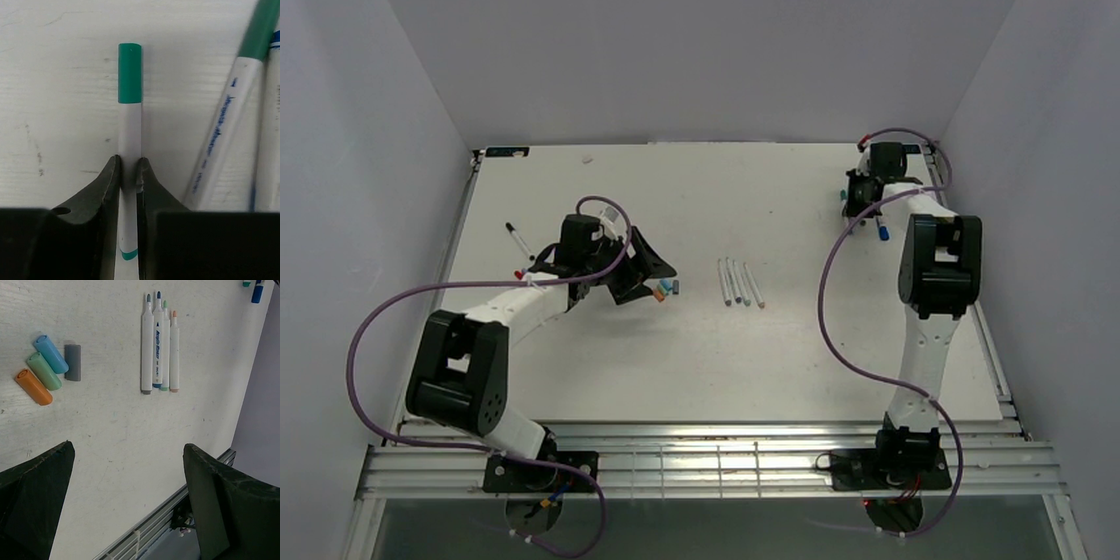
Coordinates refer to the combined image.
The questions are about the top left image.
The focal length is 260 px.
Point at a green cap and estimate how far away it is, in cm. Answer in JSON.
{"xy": [130, 73], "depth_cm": 13.1}
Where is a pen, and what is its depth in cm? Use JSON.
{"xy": [129, 127], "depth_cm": 13.7}
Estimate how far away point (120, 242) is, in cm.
15.2
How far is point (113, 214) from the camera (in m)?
0.106
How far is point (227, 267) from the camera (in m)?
0.030
